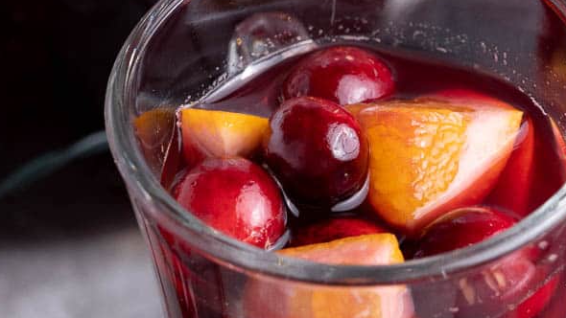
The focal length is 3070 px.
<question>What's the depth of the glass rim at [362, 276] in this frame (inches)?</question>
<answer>17 in from the camera.</answer>
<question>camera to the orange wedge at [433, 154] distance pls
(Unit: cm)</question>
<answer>46 cm or so.</answer>
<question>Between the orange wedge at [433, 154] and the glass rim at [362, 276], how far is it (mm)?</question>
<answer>40 mm or so.</answer>
